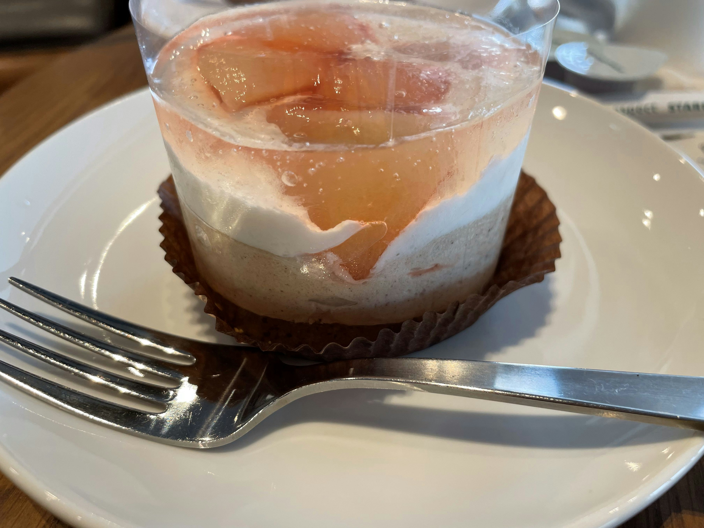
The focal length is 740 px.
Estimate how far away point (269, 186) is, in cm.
12.6
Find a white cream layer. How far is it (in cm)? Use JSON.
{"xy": [305, 238], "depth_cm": 12.9}
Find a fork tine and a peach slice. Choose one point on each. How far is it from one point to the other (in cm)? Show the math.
Fork tine: at (114, 323), depth ≈ 14.6 cm
Peach slice: at (343, 122), depth ≈ 12.3 cm
Offset across the image ≈ 5.8 cm
Depth offset = 14.6 - 12.3 = 2.3 cm
Distance = √(offset across the image² + depth offset²) = √(5.8² + 2.3²) = 6.2 cm
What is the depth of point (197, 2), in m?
0.160
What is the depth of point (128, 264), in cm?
16.9
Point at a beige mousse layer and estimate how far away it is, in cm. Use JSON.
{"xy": [339, 295], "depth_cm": 13.9}
